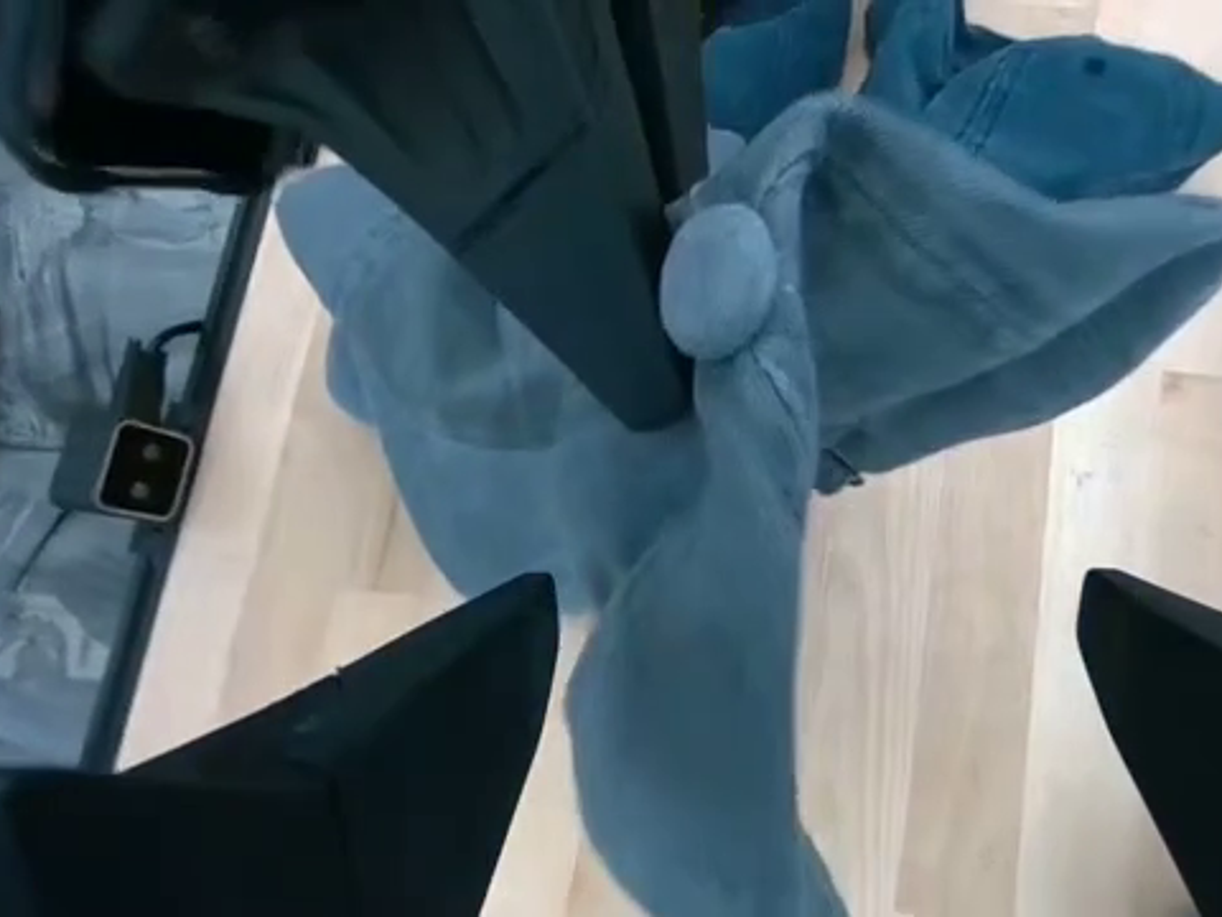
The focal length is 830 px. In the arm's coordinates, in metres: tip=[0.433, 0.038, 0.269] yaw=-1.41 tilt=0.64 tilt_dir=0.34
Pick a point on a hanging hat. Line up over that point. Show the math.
Hanging hat: at (757, 436)
Spot straight below the gripper: (834, 663)
Error right in the image ≈ -0.005 m
Error up in the image ≈ 0.017 m
Image right, in the arm's axes = (cos(yaw), sin(yaw)) = (cos(-1.41), sin(-1.41)) = (0.160, -0.987)
Image up, in the arm's axes = (-sin(yaw), cos(yaw)) = (0.987, 0.160)
Move = error right × image right + error up × image up = -0.005 × (0.160, -0.987) + 0.017 × (0.987, 0.160) = (0.016, 0.008) m
New position = tip + move = (0.433, 0.038) + (0.016, 0.008) = (0.449, 0.046) m
Length of the move = √(0.016² + 0.008²) = 0.018 m
Lined up before the move (within 0.02 m)? 0.018 < 0.02, so yes
